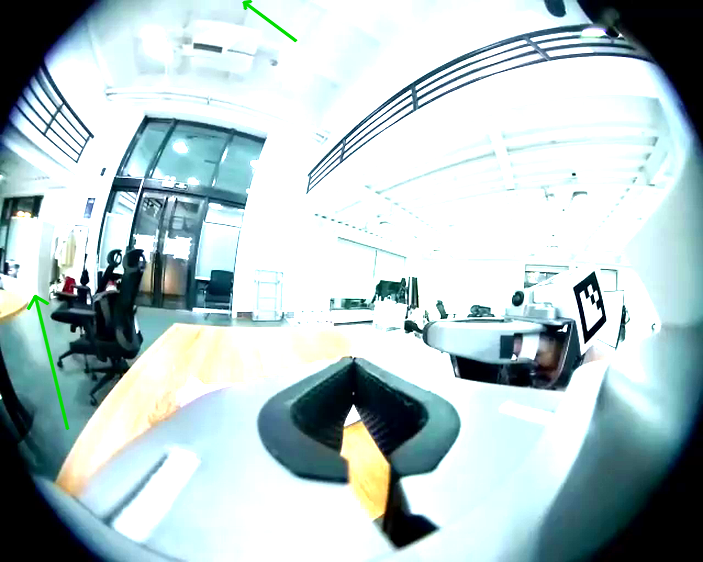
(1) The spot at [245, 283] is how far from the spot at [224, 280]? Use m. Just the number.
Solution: 0.47
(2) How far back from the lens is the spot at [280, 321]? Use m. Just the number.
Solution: 3.56
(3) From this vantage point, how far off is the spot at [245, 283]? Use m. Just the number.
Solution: 3.24
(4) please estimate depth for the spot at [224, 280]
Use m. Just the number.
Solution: 3.07
